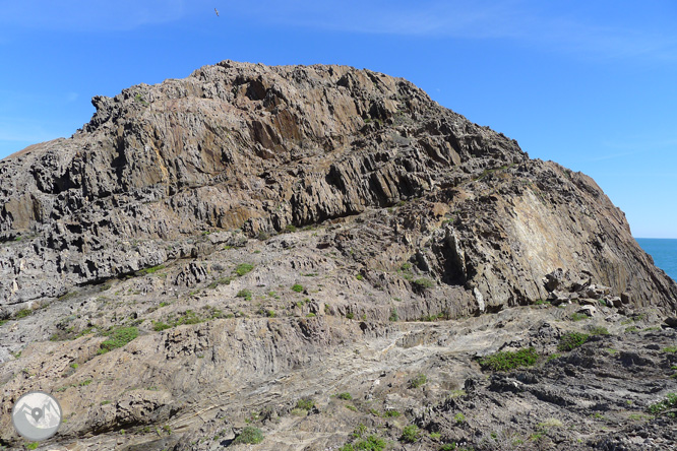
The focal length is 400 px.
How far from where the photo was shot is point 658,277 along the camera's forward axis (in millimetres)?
35250

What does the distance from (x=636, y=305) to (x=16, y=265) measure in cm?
4798

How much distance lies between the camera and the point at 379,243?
104 ft

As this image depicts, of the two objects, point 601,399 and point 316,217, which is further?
point 316,217

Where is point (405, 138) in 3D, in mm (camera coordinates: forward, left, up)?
(41156, -6936, 9054)

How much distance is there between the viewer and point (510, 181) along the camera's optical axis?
3644cm

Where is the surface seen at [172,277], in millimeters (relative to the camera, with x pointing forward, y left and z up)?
(27703, 11654, -3671)

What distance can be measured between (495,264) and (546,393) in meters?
15.7

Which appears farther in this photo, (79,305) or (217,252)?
(217,252)

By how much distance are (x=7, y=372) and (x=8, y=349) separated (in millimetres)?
2884

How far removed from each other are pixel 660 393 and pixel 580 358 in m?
4.08

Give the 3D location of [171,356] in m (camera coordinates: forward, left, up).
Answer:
(20.12, 8.52, -6.65)

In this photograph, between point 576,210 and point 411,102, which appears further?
point 411,102

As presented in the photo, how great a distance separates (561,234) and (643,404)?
23.1m

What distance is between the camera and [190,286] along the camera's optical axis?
26.7 metres

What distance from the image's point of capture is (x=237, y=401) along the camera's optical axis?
18891 mm

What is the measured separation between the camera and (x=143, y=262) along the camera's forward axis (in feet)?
99.1

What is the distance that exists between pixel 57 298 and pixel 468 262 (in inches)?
1156

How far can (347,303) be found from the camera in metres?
25.8

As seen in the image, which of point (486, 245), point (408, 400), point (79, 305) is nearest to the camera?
point (408, 400)

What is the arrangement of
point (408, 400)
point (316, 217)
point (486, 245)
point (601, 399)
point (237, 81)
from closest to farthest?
1. point (601, 399)
2. point (408, 400)
3. point (486, 245)
4. point (316, 217)
5. point (237, 81)

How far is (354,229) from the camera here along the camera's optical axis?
3341 cm

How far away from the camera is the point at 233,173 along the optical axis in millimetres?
37719
